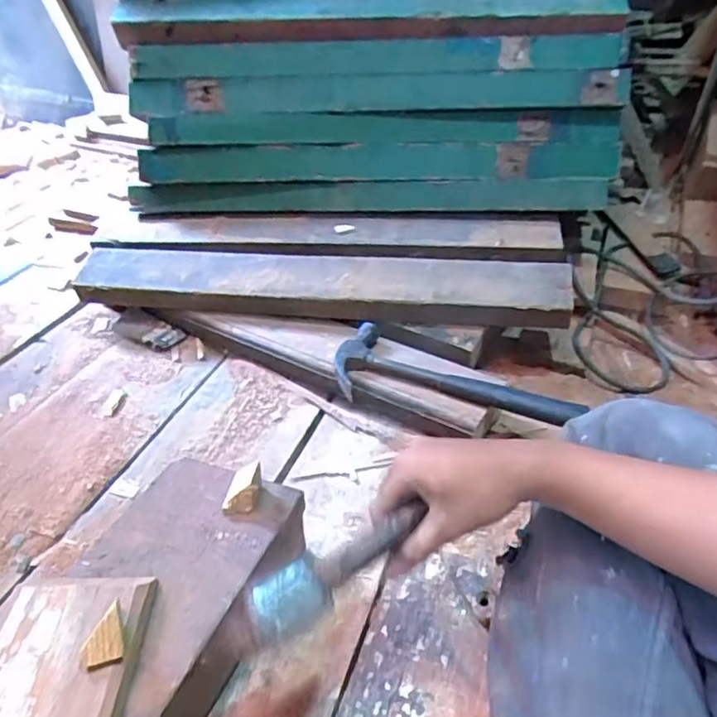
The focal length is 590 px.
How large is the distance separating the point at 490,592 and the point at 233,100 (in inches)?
32.55

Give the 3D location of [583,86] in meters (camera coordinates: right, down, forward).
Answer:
(0.337, -0.407, 0.890)

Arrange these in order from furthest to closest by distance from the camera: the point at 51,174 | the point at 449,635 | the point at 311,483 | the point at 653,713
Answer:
the point at 51,174 → the point at 311,483 → the point at 449,635 → the point at 653,713

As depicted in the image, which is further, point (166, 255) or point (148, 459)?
point (166, 255)

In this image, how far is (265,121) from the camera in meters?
0.961

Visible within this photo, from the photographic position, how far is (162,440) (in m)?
0.774

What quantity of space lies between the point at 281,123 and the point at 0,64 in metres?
1.454

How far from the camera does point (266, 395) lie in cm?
84.7

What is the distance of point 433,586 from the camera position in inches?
23.14

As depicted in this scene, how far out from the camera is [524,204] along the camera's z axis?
3.037 ft

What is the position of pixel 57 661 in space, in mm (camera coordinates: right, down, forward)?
(-210, 211, 414)

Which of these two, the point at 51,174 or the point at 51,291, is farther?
the point at 51,174

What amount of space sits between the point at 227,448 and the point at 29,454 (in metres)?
0.247

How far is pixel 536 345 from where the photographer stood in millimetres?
895

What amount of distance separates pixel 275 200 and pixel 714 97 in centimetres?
98.3

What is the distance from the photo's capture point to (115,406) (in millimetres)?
828

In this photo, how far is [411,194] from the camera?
95.3 centimetres

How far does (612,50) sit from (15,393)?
1023mm

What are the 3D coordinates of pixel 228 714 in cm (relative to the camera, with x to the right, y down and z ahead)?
(-10.7, 29.2, 48.7)

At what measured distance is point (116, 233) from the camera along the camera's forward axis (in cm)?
108.3

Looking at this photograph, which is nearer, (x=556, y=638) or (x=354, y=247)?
(x=556, y=638)

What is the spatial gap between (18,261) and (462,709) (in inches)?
46.18

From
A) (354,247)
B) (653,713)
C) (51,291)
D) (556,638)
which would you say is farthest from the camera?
(51,291)
